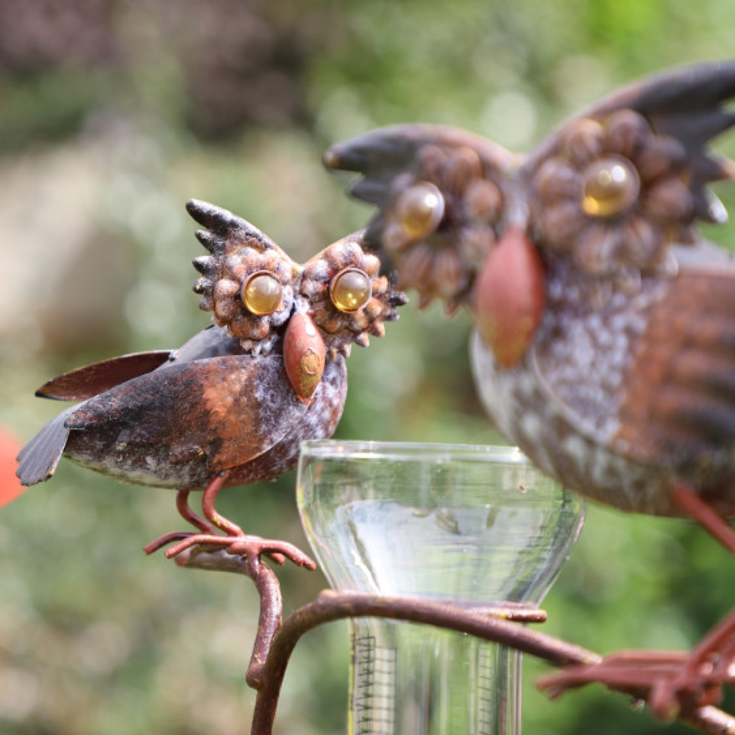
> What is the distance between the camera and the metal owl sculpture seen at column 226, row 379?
Around 28.2 centimetres
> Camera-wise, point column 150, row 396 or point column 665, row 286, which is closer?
Point column 665, row 286
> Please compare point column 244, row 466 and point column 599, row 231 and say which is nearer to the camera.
Point column 599, row 231
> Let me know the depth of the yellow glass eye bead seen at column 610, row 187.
Around 21.8 centimetres
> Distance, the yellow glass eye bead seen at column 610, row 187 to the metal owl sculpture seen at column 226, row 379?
Around 9.0 centimetres
